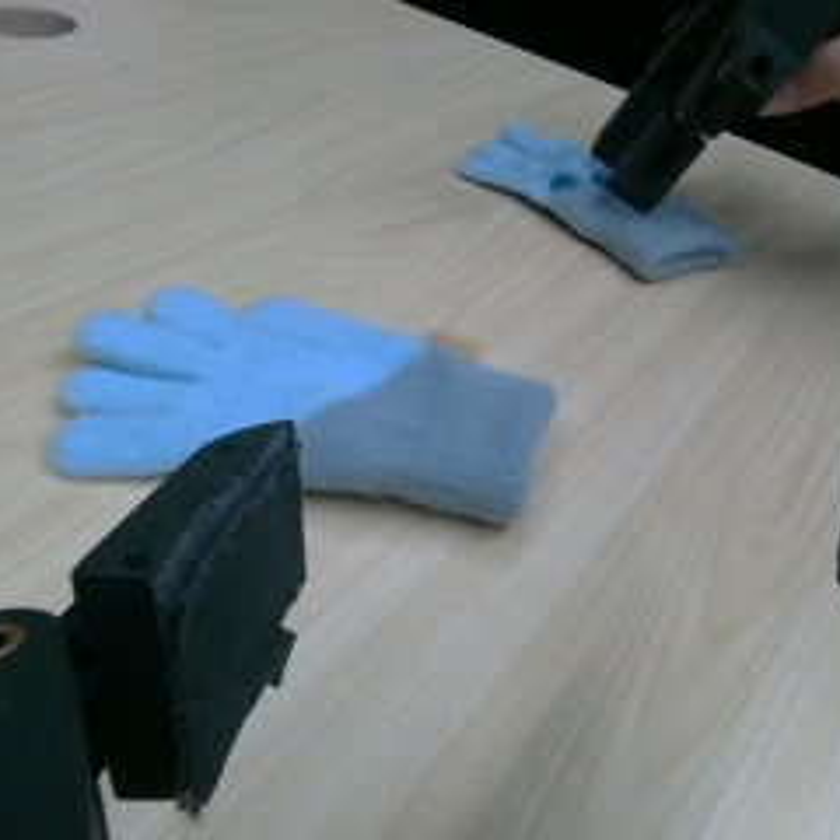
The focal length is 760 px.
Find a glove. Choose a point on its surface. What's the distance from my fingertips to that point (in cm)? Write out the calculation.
Where the fingertips would meet: at (572, 470), depth ≈ 11.4 cm
Glove: at (421, 425), depth ≈ 20.5 cm
Forward = object depth − fingertip depth = 20.5 − 11.4 = 9.1 cm
Right of the fingertips ≈ -3.3 cm
Down from the fingertips ≈ -0.6 cm
Distance = √(forward² + right² + down²) = √(9.1² + (-3.3)² + (-0.6)²) = 9.7 cm
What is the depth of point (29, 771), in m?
0.05
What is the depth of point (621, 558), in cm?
20.6
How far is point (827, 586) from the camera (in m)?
0.21
